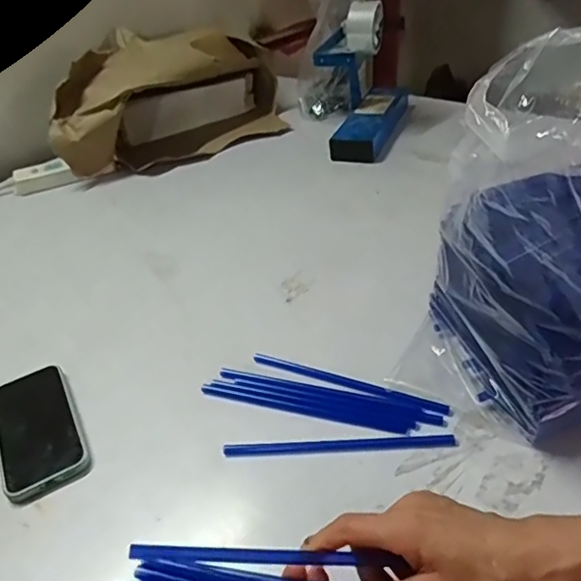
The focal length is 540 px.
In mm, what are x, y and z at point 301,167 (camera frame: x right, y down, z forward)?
(19, -222, 977)

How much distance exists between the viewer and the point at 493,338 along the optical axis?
0.474 meters

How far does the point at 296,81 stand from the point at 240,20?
13.21 inches

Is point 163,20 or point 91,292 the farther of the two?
point 163,20

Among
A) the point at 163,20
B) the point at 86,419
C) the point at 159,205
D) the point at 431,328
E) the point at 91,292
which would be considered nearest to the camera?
the point at 86,419

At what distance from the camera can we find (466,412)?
526mm

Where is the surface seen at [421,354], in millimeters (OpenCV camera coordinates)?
(142, 69, 586)

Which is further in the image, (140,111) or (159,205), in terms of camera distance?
(140,111)

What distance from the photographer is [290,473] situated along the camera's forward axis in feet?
1.610

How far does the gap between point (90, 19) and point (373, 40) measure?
71.4 centimetres

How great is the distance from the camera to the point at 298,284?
72.1 cm

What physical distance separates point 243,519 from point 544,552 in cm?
24.6

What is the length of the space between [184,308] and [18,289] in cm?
29.4

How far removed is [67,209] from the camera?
97.5 centimetres

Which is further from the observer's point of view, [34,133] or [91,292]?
[34,133]

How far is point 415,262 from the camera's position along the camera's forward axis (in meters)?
0.734

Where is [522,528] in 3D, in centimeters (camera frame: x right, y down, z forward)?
(13.9, 14.3, 32.5)

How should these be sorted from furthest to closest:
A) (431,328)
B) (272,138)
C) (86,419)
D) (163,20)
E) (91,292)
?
(163,20)
(272,138)
(91,292)
(431,328)
(86,419)

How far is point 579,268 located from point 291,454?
0.293 m

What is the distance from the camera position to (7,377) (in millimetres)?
630

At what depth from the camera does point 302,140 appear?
3.511ft

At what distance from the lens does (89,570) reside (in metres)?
0.446

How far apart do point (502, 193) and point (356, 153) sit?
654mm
